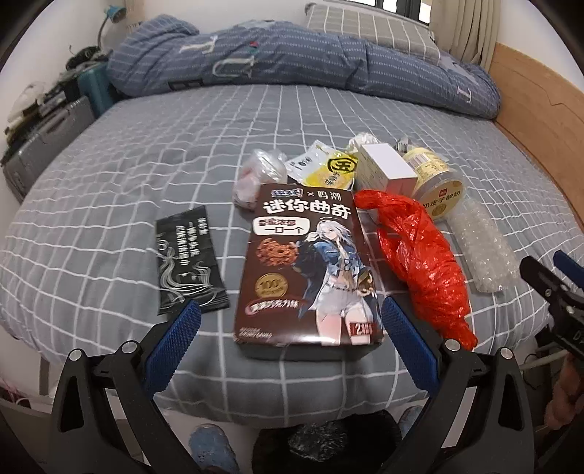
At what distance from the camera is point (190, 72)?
1.947 feet

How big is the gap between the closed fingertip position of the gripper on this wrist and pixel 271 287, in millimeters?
14

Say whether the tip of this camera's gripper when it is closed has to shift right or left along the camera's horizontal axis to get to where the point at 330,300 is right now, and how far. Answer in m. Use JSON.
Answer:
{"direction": "right", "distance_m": 0.025}

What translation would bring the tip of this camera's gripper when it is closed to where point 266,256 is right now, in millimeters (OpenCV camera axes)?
(-16, -23, 23)

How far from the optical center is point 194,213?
0.22 metres

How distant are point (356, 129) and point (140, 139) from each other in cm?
47.1

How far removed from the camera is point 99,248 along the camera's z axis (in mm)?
201

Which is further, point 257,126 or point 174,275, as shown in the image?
point 257,126

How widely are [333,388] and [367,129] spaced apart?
0.47 m

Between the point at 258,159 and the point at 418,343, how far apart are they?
0.21 m

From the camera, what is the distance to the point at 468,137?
1.757ft

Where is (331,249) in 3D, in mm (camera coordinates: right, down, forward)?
(30, 8, 159)

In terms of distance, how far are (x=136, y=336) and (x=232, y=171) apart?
0.23 metres

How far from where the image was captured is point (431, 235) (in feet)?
0.52

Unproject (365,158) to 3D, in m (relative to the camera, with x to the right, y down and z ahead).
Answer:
(0.086, -0.092, 0.233)

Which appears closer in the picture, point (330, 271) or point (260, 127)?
point (330, 271)

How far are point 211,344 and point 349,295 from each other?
0.11 m

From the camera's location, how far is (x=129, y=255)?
19.6 cm

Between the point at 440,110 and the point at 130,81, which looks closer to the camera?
the point at 130,81

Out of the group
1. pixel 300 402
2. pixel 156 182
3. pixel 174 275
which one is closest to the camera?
pixel 300 402

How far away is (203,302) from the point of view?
0.543 ft

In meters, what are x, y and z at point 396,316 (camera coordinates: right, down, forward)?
(0.050, 0.036, 0.092)

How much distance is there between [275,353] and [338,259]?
76 millimetres

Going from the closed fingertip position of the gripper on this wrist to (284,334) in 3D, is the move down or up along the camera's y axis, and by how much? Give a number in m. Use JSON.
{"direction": "down", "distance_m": 0.019}

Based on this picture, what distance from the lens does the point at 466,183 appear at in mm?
324

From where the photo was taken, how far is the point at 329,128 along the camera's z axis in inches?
15.91

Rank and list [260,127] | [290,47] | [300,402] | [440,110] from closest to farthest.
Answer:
[300,402] → [260,127] → [290,47] → [440,110]
